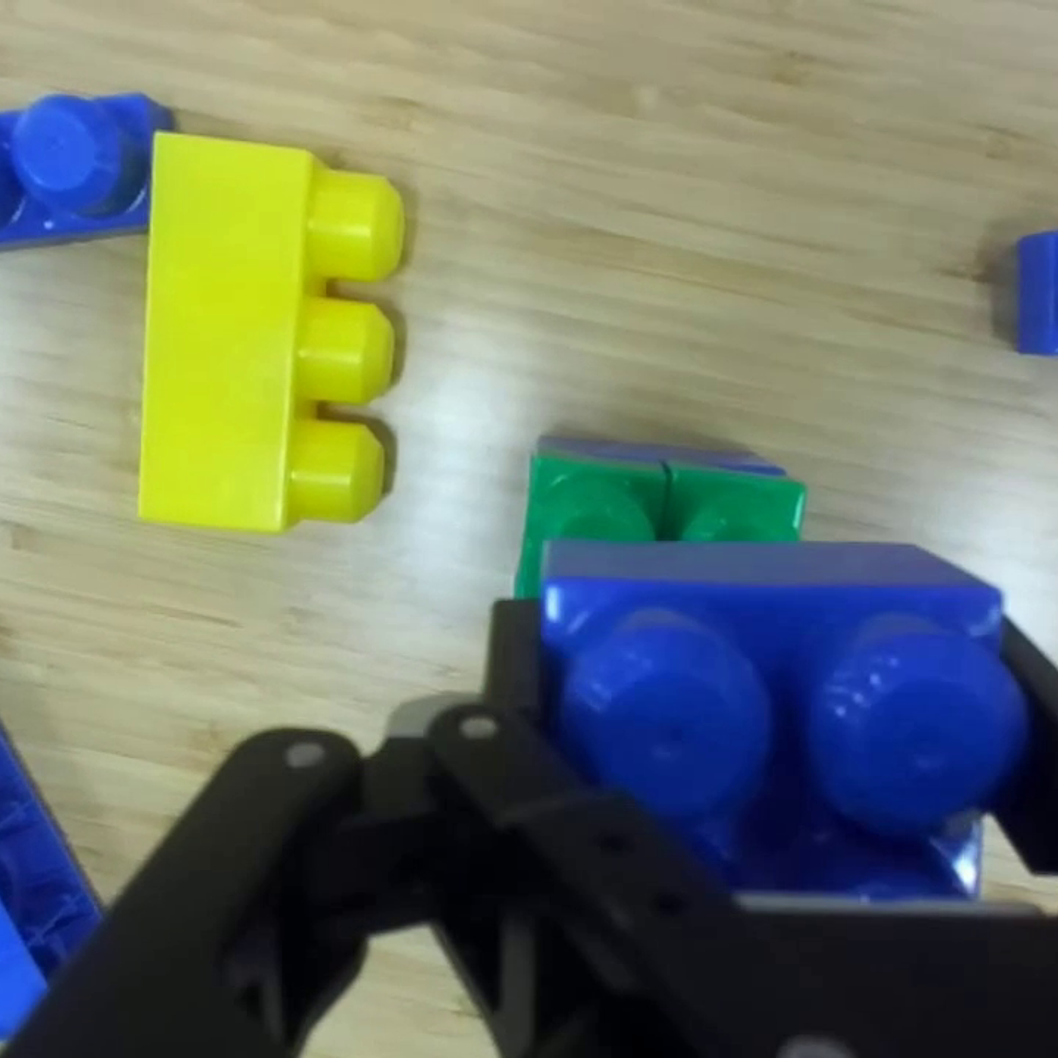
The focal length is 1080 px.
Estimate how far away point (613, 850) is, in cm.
9.4
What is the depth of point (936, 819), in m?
0.133
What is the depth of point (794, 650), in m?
0.140
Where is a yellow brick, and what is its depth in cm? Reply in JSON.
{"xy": [274, 225], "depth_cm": 26.7}
